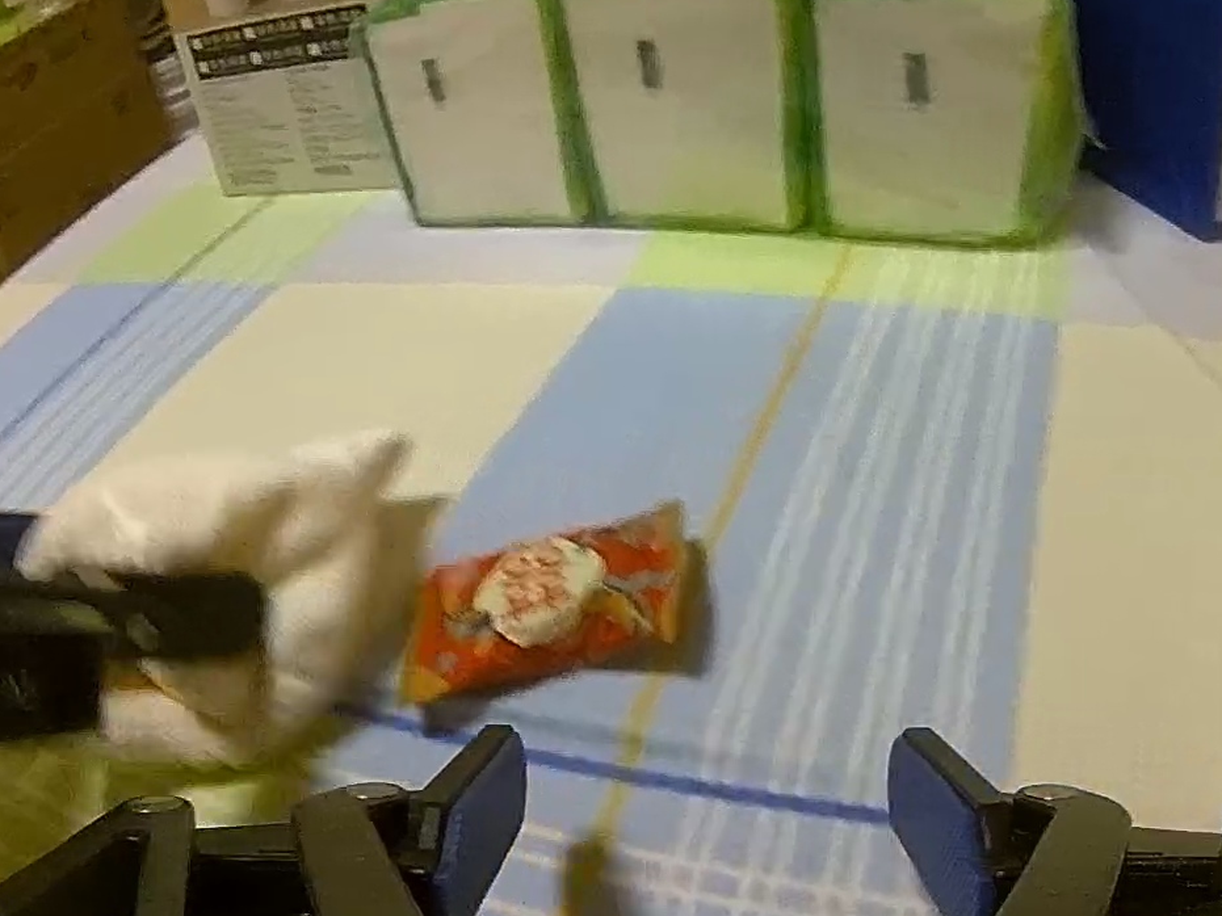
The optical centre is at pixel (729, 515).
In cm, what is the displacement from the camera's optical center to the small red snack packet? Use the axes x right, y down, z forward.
[-3.6, 2.0, 20.1]
